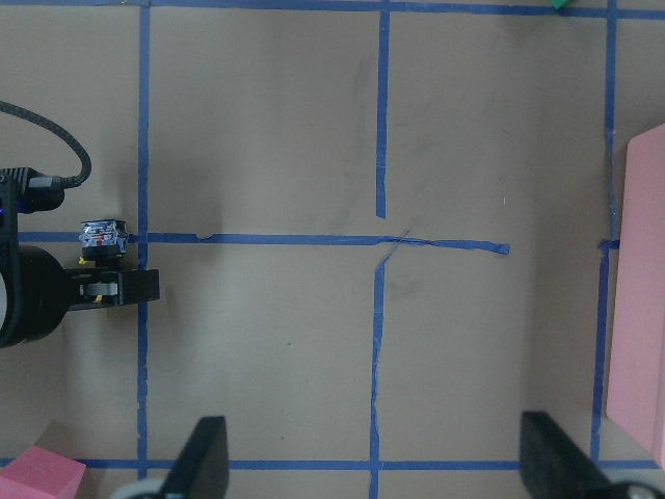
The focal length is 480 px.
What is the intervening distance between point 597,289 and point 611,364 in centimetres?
8.0

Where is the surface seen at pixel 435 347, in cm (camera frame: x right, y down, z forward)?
(10.5, 10.0, 49.7)

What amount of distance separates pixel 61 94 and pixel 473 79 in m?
0.411

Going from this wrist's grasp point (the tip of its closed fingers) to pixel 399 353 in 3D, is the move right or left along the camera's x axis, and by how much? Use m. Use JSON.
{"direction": "right", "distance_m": 0.055}

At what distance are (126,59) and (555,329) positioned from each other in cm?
51.3

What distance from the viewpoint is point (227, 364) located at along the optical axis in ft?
1.614

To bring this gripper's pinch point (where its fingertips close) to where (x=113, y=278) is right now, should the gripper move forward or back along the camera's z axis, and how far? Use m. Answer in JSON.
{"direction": "forward", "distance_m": 0.214}

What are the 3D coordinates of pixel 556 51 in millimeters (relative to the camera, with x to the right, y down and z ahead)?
(225, -202, 488)

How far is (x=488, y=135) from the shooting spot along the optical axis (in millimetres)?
490

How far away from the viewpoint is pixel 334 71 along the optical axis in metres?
0.482

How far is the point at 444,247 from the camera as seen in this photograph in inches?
19.41

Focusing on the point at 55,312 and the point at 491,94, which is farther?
the point at 491,94

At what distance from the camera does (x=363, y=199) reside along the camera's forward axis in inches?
19.24

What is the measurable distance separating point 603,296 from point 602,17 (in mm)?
286

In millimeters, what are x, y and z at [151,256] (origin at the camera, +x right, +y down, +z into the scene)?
(-184, 5, 486)

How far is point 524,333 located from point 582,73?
27.2 centimetres

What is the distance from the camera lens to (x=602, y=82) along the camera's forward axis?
0.490 metres

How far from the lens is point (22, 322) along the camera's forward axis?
323mm

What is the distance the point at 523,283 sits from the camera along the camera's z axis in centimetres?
49.7

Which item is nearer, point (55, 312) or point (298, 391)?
point (55, 312)

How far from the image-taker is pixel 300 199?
0.487 metres

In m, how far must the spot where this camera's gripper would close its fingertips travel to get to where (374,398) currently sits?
0.351

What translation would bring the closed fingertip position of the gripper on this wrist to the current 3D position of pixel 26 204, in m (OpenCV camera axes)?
(-0.237, -0.092, 0.190)

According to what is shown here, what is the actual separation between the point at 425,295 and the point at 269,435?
21.5cm
